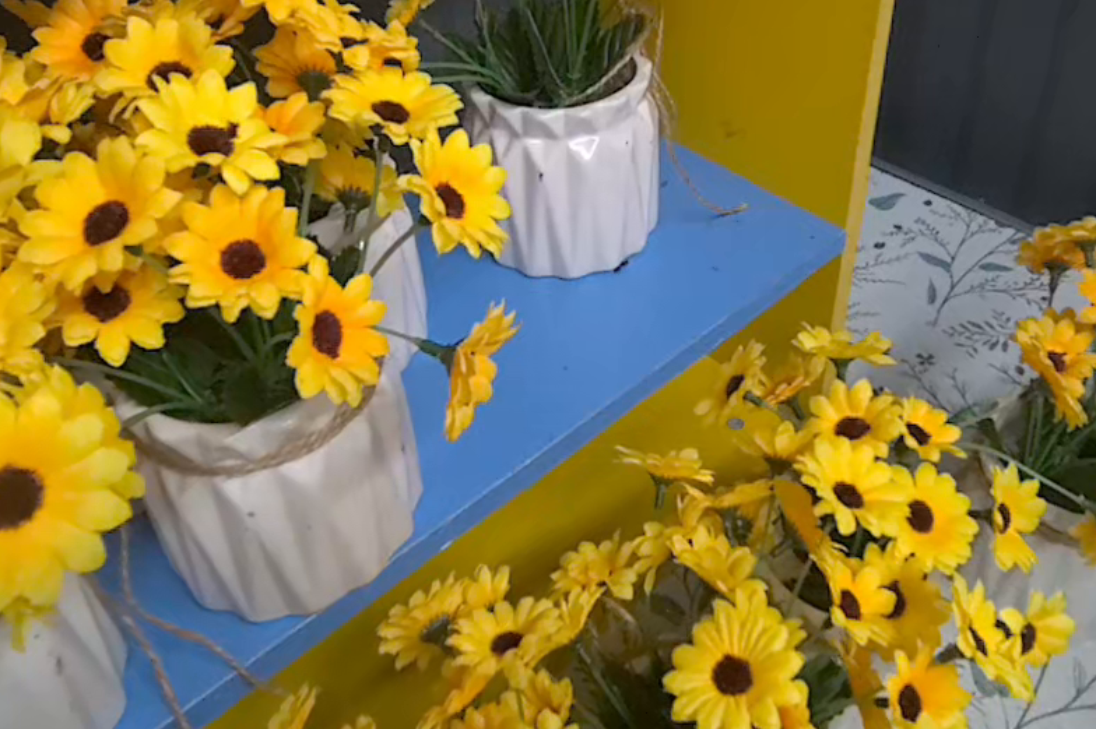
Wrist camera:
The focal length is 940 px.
Operator: Suppose the picture is rotated 270 degrees clockwise. Is the neighbour pot at (281,503) then in the top or bottom half?
Robot: Bottom
Operator: Suppose the right side of the image were blacked out. Would the neighbour pot at (281,503) be hidden?
Robot: No
